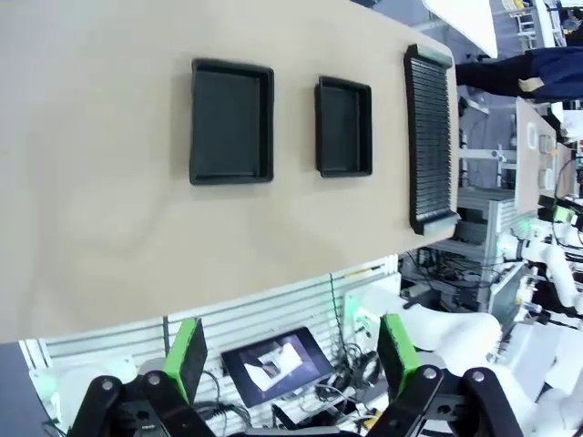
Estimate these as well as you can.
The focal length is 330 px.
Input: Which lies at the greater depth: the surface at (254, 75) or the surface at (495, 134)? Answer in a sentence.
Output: When the surface at (254, 75) and the surface at (495, 134) are compared by camera distance, the farther is the surface at (495, 134).
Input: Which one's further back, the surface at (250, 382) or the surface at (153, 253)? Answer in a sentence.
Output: Of the surface at (250, 382) and the surface at (153, 253), the more remote from the camera is the surface at (250, 382).
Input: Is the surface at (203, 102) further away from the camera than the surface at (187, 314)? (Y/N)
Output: N
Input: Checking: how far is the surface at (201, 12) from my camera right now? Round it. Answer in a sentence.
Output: The z-distance from the camera to the surface at (201, 12) is 0.44 metres.
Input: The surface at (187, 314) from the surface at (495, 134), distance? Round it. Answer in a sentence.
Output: The actual distance between the surface at (187, 314) and the surface at (495, 134) is close to 3.65 metres.
